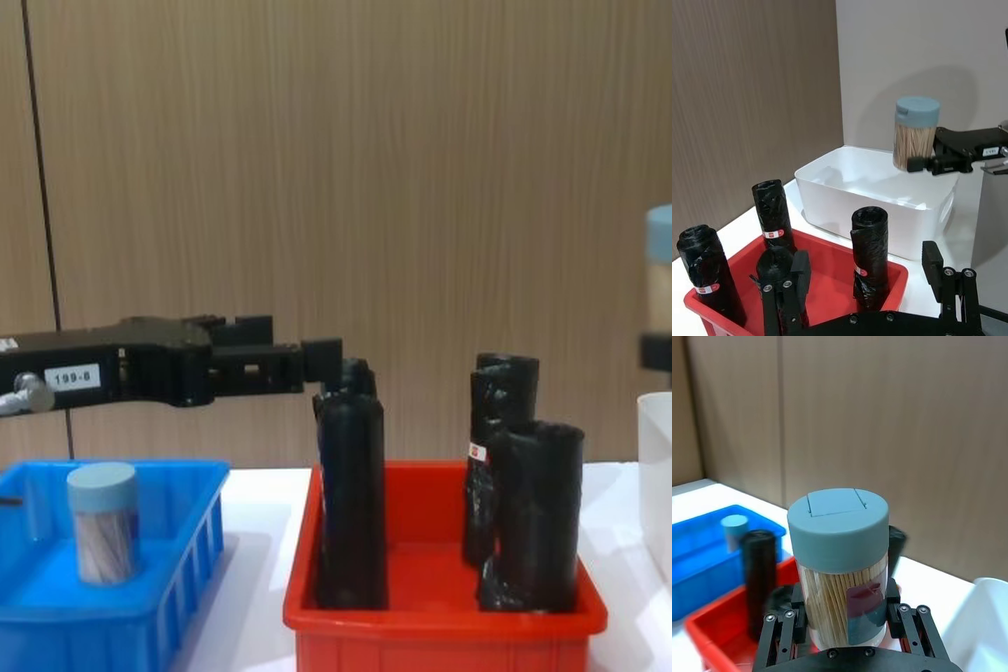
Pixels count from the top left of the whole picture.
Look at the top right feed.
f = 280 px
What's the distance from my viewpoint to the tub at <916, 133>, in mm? 308 millimeters
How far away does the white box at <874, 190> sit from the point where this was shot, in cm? 69.2 centimeters
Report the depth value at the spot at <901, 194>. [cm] 66.3 centimeters
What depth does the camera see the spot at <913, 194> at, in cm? 65.0 centimeters
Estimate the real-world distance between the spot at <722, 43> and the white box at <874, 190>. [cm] 46.1 centimeters
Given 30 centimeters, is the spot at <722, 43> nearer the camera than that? Nope
